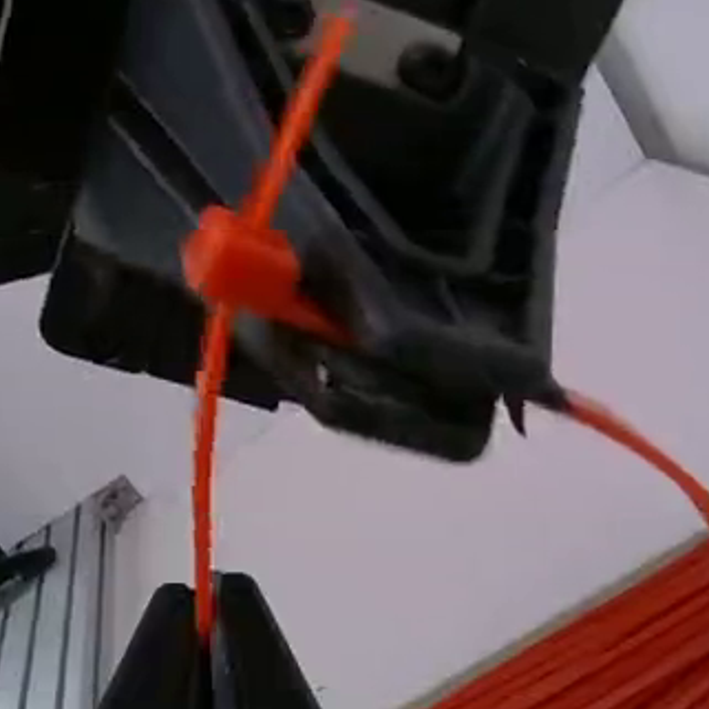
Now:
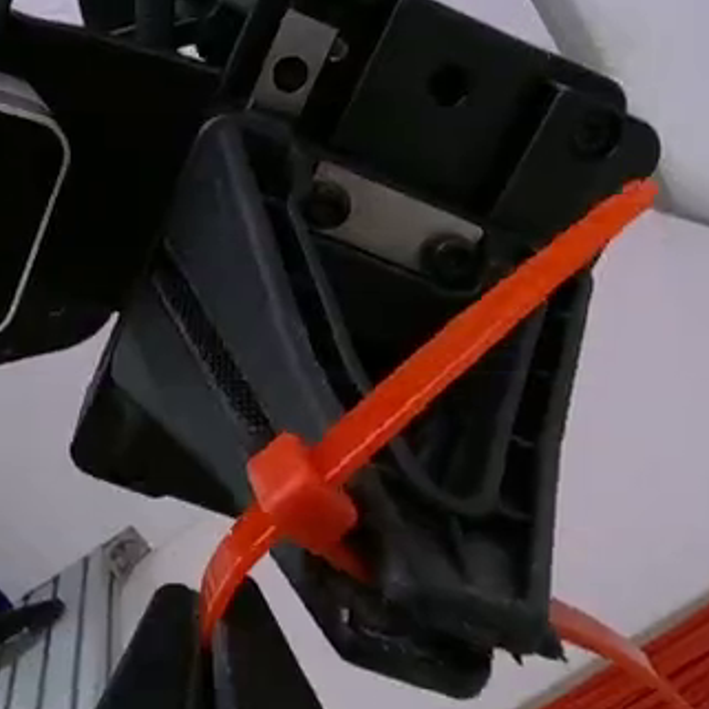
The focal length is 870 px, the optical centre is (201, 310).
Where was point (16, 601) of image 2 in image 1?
[9, 550]
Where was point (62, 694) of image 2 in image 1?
[54, 637]
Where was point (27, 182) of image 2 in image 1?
moved
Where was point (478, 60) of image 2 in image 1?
moved
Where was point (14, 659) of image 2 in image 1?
[7, 605]
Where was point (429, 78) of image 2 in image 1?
moved
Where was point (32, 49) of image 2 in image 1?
moved
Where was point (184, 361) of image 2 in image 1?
moved
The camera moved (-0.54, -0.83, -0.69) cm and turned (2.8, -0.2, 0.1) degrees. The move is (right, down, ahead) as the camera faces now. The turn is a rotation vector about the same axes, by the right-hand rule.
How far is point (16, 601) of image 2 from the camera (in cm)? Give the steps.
Match in image 1: (9, 550)
Lens distortion: small
Corrected for the turn = (9, 550) rotated by (-2.8, 0.2, -0.1) degrees = (10, 597)
Parallax in x = 10 - 16 = -6 px, too small to triangulate
Depth ≈ 92.9 cm
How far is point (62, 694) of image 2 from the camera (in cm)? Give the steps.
Match in image 1: (54, 637)
Lens distortion: small
Corrected for the turn = (54, 637) rotated by (-2.8, 0.2, -0.1) degrees = (55, 687)
Parallax in x = 55 - 62 = -7 px, too small to triangulate
Depth ≈ 73.2 cm
